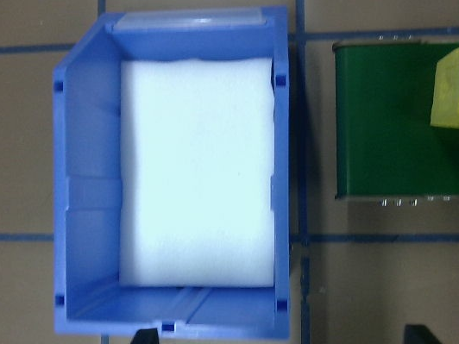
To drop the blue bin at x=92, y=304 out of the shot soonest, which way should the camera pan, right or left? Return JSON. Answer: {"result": "right"}
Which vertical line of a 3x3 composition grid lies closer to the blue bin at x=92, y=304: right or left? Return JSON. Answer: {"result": "left"}
